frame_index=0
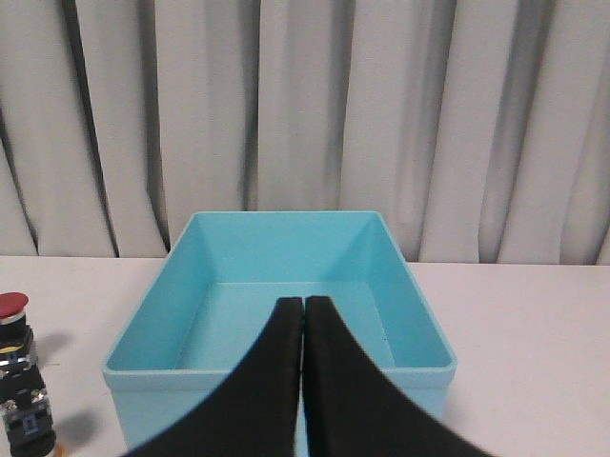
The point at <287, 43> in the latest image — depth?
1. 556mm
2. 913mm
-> 1. 556mm
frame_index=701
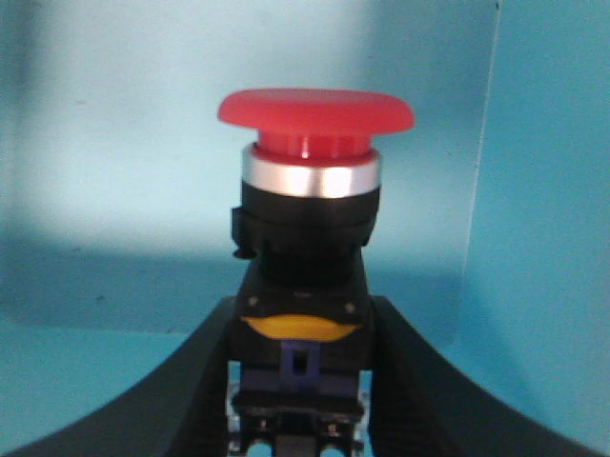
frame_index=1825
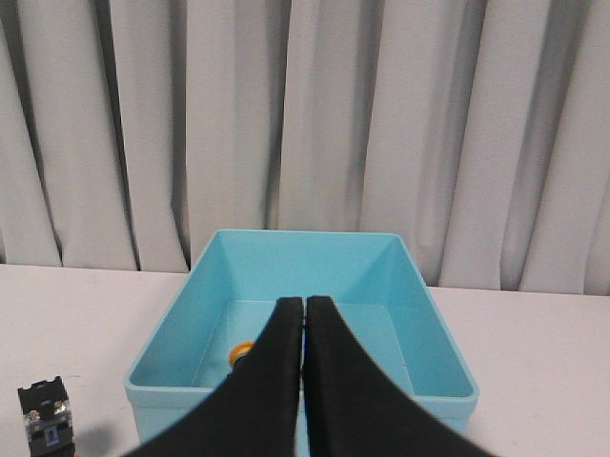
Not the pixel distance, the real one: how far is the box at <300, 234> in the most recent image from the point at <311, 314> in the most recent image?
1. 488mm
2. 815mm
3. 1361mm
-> 1. 488mm
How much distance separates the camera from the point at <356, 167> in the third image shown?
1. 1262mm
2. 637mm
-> 2. 637mm
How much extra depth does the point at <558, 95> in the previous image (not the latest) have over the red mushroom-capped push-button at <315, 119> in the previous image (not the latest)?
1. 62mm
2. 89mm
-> 2. 89mm
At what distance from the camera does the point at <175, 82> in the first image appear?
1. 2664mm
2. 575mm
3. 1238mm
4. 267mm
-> 2. 575mm
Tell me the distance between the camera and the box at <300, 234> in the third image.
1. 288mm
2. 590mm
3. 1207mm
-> 2. 590mm
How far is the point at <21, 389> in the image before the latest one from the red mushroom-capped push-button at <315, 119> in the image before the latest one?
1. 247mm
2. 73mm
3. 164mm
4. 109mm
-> 3. 164mm
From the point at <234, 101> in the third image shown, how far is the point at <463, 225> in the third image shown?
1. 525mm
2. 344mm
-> 2. 344mm
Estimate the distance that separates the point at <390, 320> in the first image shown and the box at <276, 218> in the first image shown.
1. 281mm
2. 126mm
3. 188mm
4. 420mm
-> 3. 188mm
